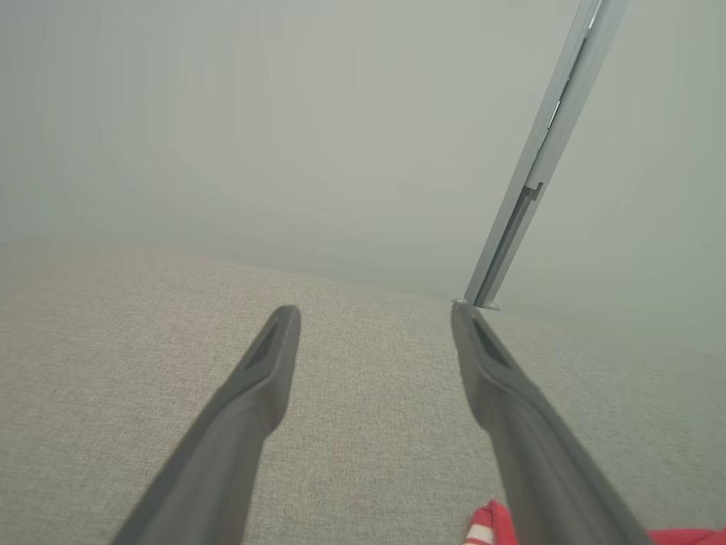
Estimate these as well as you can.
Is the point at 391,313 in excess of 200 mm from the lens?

Yep

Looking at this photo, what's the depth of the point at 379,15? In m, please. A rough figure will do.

Estimated at 0.55 m.

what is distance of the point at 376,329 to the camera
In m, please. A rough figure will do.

Looks like 0.35 m.

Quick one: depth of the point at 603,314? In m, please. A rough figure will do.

The depth is 0.80 m.

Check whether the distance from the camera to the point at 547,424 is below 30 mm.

Nope

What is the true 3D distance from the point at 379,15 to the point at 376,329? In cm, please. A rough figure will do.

That's roughly 47 cm.

